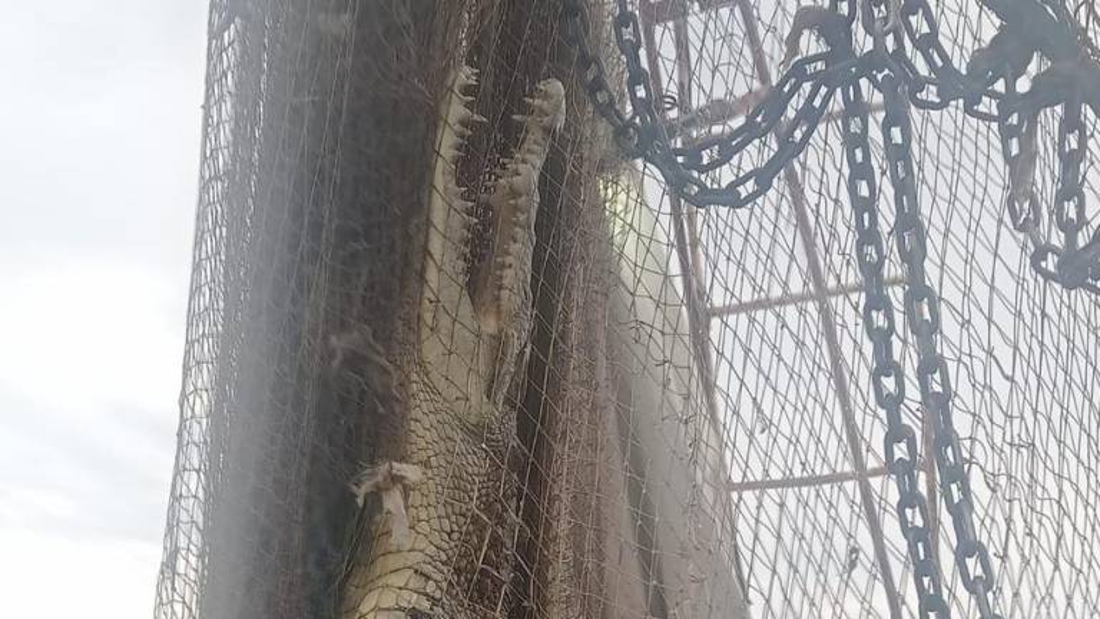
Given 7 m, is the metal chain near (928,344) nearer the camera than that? Yes.
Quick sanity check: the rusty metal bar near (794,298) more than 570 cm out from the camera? No.
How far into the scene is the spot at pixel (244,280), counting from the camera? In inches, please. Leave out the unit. 130.3
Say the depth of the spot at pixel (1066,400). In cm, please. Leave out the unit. 351.2
